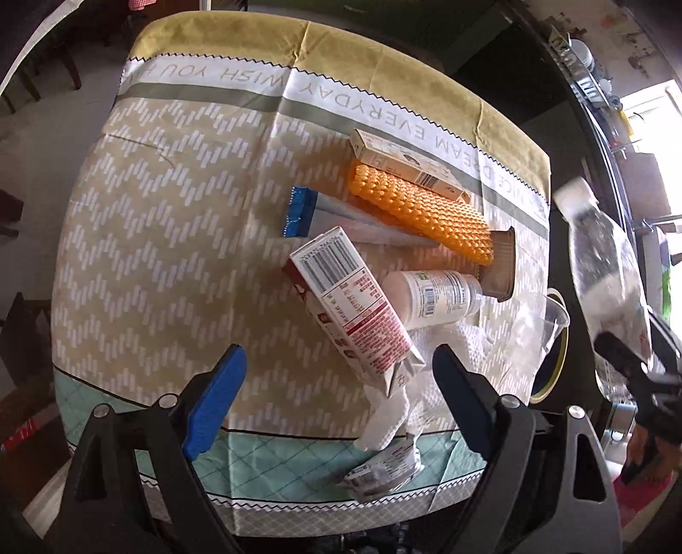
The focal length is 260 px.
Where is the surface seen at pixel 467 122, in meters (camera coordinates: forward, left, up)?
(0.267, -0.169, 0.206)

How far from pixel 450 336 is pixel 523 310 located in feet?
0.525

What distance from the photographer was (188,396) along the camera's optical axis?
76 millimetres

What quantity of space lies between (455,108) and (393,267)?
0.768 ft

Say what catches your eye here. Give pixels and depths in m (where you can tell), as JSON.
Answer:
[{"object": "blue-edged packet", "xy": [306, 211], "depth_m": 0.186}, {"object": "crumpled wrapper", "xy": [380, 473], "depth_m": 0.183}, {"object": "orange foam net", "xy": [422, 212]}, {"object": "brown paper cup", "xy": [503, 264], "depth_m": 0.200}, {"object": "beige box", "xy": [405, 164], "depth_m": 0.185}, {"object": "small white bottle", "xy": [434, 298], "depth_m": 0.183}]

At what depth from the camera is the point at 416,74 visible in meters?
0.233

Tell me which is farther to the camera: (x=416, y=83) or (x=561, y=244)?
(x=561, y=244)

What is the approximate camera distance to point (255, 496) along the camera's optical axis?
0.562 feet

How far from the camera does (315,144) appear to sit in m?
0.209

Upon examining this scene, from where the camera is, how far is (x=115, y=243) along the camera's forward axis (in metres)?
0.152

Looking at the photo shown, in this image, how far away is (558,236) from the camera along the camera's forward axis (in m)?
0.689

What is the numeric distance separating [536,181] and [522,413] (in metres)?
0.416

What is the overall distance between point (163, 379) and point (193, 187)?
152 mm

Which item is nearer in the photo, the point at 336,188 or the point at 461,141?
the point at 336,188

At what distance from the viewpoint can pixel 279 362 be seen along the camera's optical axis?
19.0 cm

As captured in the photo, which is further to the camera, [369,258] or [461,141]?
[461,141]

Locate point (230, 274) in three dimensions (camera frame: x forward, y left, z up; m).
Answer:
(0.183, 0.080, 0.004)

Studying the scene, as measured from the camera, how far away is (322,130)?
21.2 cm
